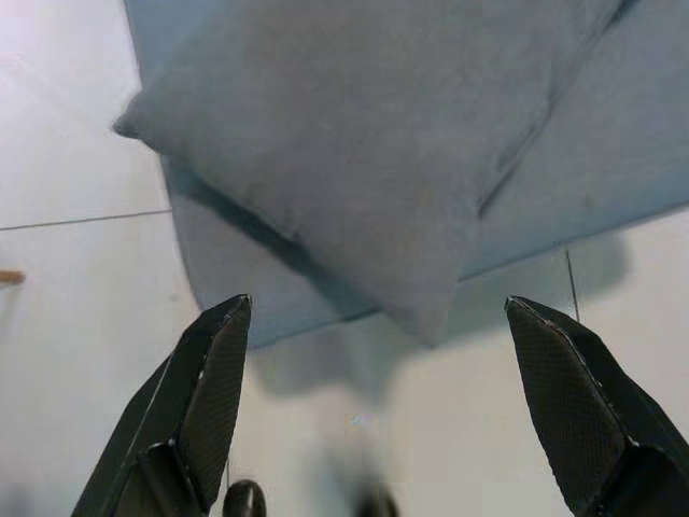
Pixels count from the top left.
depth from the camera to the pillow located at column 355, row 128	31.8 cm
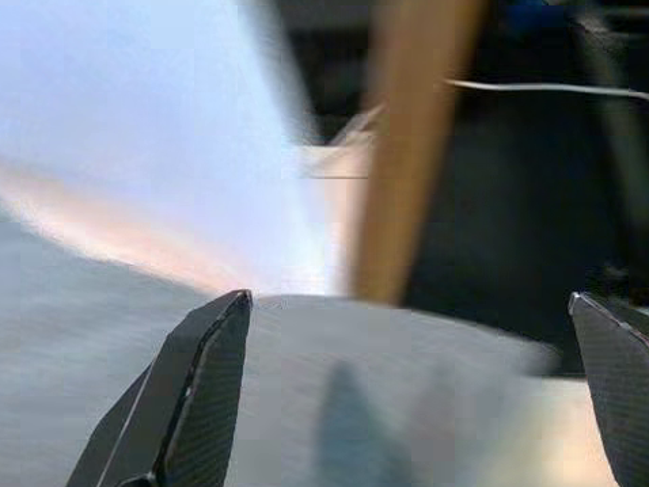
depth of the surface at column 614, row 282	71.7 cm
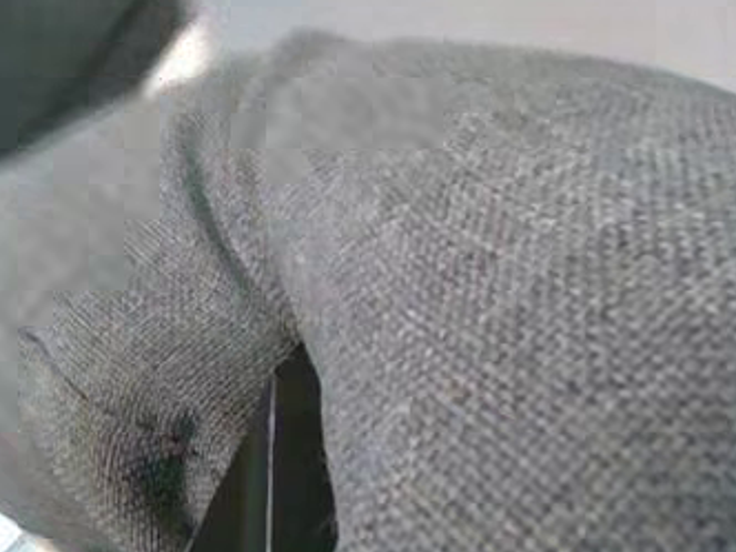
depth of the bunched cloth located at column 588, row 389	6.1 cm
